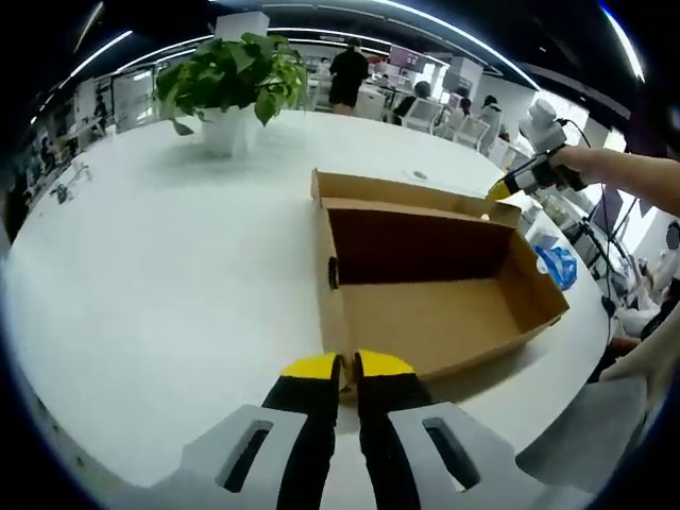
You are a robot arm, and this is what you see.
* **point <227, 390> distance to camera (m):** 0.150
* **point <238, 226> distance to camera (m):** 0.289
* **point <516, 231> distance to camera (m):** 0.267
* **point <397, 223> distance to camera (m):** 0.220
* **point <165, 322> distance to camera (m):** 0.172
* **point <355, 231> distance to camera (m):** 0.218
